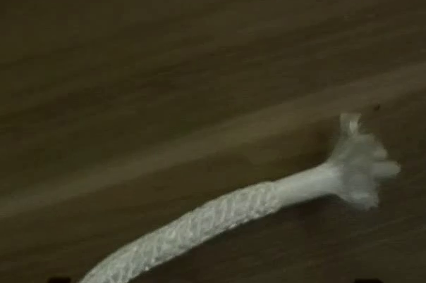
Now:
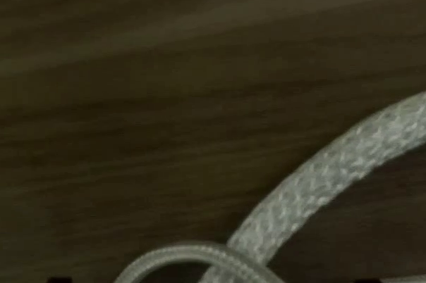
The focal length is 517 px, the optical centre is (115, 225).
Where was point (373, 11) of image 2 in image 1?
[88, 195]
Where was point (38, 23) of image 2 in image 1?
out of view
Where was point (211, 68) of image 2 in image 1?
out of view
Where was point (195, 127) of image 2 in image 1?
out of view
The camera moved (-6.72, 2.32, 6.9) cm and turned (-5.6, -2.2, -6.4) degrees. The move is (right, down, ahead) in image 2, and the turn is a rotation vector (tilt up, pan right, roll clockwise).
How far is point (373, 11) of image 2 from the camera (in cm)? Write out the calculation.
Match in image 1: (88, 195)
Lens distortion: small
With the camera's turn undone = (88, 195) rotated by (5.6, 2.2, 6.4) degrees = (114, 142)
Parallax in x = 114 - 373 = -259 px
Pixels from centre = 114 - 115 = -1 px
Depth = (focal length * move right - pixels from centre * move ahead) / parallax = (517 * (-6.72) - (-1) * 6.9) / (-259) = (-3474.24 - (-6.9)) / (-259) = -3467.34 / (-259) = 13.4 cm
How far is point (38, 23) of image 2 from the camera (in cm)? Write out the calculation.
Match in image 1: out of view, so can't triangulate
Depth by eye ~ 13.2 cm
